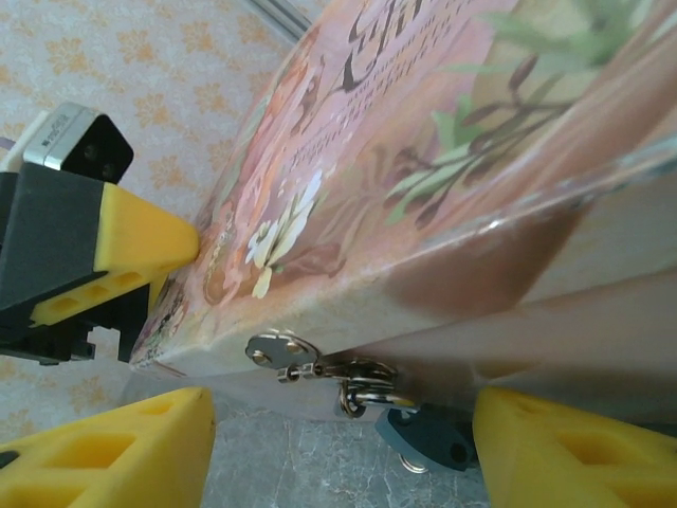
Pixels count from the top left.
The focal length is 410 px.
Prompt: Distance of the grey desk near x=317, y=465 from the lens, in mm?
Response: 180

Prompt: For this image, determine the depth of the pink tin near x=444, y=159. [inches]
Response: 2.2

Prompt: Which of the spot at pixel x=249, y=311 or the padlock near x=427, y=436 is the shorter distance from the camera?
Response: spot at pixel x=249, y=311

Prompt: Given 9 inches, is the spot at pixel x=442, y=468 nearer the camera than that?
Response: Yep.

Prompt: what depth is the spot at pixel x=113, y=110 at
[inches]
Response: 24.0

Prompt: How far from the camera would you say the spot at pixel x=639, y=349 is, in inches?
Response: 2.4

